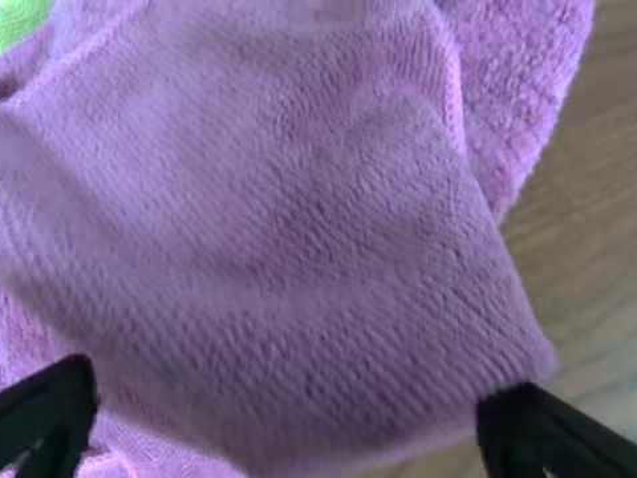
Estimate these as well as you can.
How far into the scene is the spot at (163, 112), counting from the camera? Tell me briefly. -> 108 mm from the camera.
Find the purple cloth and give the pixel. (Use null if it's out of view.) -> (263, 226)
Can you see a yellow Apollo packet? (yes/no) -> no
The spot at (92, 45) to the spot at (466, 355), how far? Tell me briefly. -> Estimated: 122 mm.
